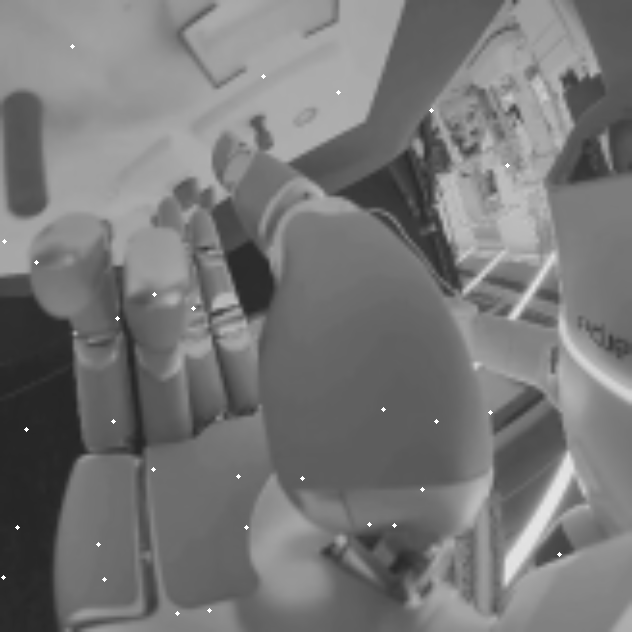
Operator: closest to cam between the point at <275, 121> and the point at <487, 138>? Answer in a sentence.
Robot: From the camera's viewpoint, the closer of the point at <275, 121> and the point at <487, 138> is the point at <275, 121>.
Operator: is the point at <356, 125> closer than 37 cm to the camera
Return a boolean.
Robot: true
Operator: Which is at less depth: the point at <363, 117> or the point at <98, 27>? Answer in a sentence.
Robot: The nearer to the camera, of the point at <363, 117> and the point at <98, 27>, is the point at <98, 27>.
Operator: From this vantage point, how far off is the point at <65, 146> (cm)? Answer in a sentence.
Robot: The camera sees the point at <65, 146> at a depth of 8.2 cm.
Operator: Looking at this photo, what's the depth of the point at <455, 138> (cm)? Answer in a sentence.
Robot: In camera coordinates, the point at <455, 138> has a depth of 314.9 cm.
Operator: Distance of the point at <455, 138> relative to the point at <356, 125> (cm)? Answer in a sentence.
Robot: A string stretched from the point at <356, 125> to the point at <455, 138> would measure 396.6 cm.
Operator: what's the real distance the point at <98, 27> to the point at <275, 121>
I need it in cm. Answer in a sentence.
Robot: As the crow flies, the point at <98, 27> to the point at <275, 121> is 15.0 cm.
